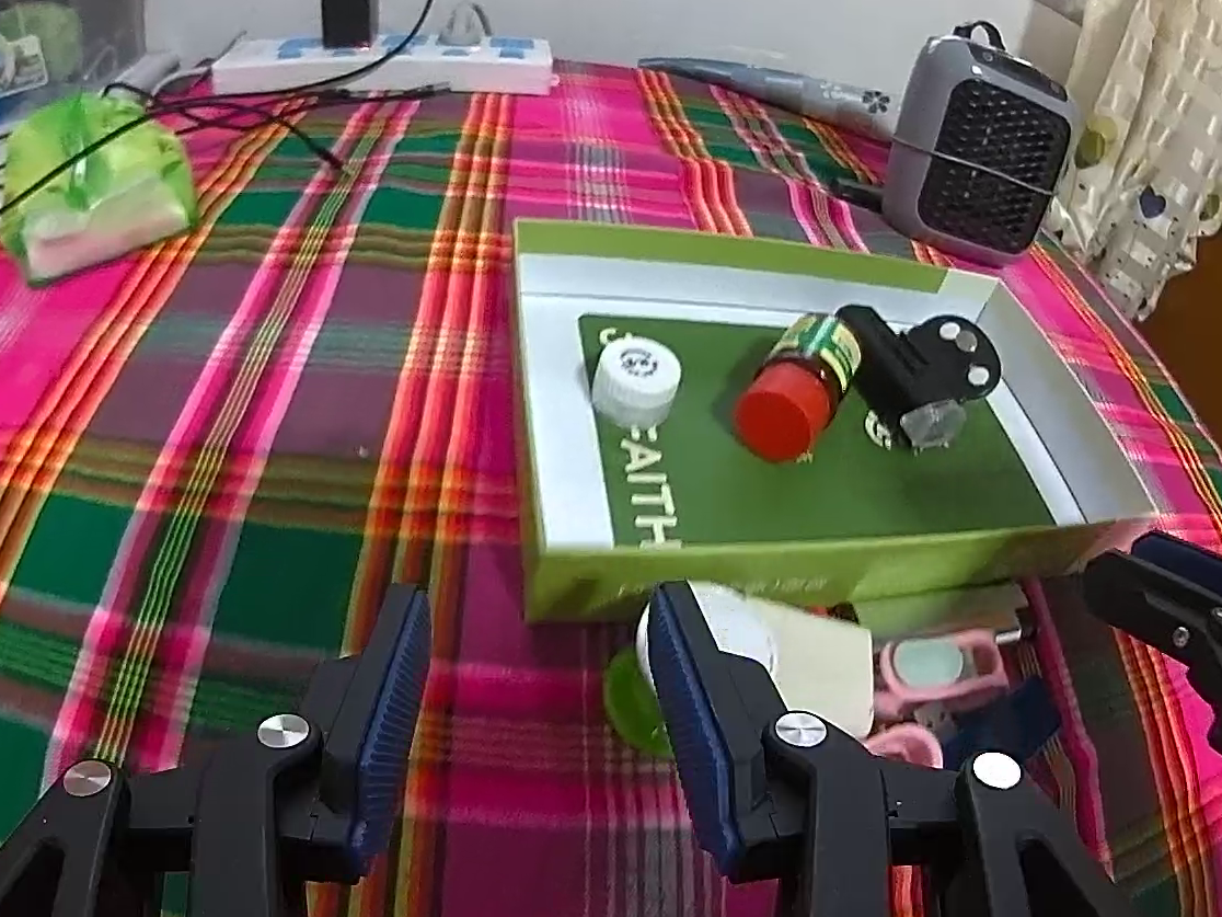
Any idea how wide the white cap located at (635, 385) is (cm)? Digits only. 2.7
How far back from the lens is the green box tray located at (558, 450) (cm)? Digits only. 21.3
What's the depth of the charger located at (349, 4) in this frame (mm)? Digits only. 407
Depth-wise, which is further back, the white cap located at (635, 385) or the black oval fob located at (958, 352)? black oval fob
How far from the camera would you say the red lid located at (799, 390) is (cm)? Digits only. 20.3
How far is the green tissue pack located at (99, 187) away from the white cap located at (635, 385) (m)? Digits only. 0.248
